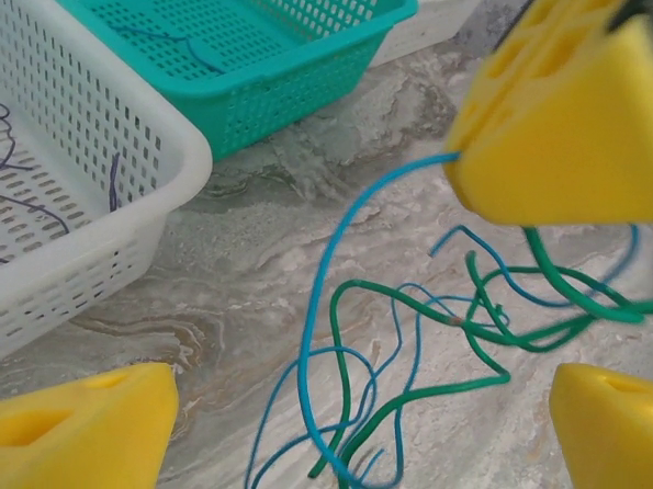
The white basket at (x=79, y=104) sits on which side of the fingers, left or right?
My answer: left.
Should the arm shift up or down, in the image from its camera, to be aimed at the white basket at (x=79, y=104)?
Direction: up.
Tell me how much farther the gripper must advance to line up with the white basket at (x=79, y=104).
It's 0.215 metres.
